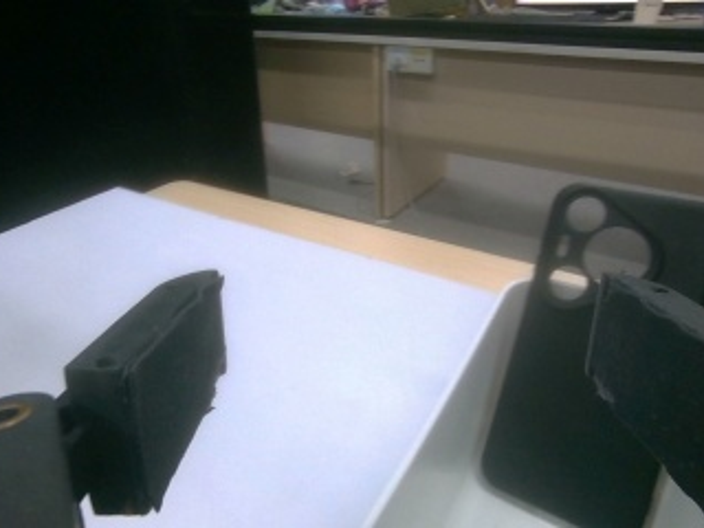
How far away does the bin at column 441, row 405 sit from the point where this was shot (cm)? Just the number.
18.2
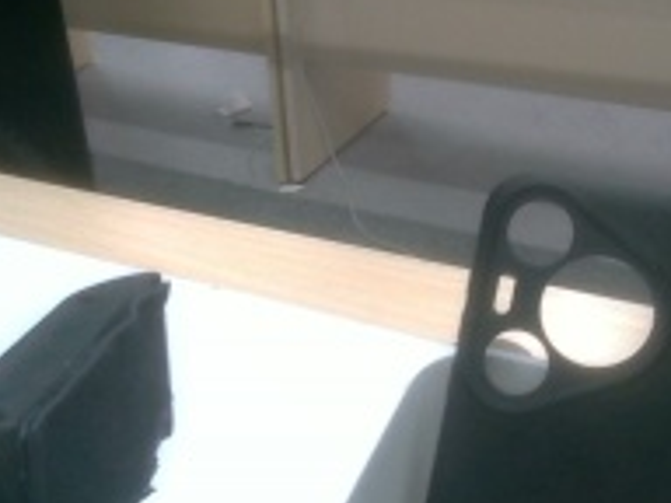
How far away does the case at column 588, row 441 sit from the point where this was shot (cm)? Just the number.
19.6
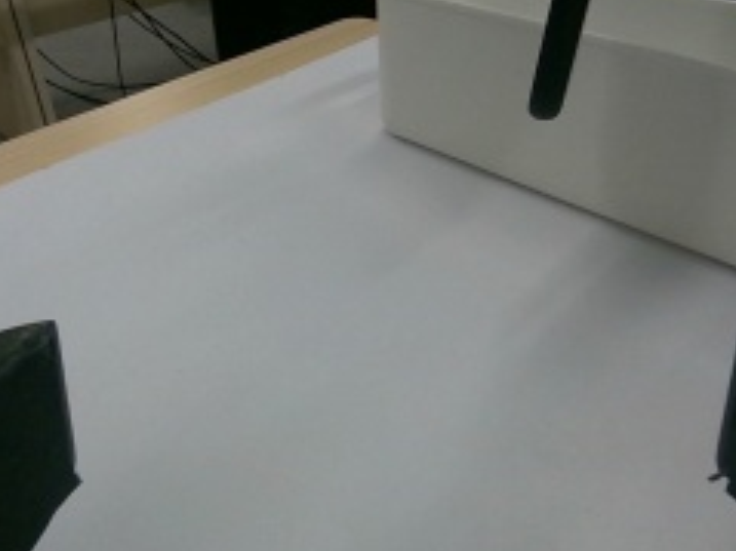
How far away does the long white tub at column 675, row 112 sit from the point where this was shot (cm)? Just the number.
31.0
